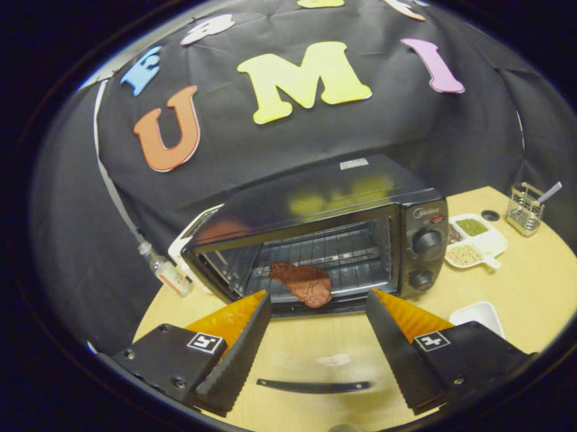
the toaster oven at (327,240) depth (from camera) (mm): 380
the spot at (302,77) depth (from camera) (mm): 419
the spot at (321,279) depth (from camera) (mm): 259
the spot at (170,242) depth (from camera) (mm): 701
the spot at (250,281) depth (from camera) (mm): 325
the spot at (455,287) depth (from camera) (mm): 201
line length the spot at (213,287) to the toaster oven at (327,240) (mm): 239
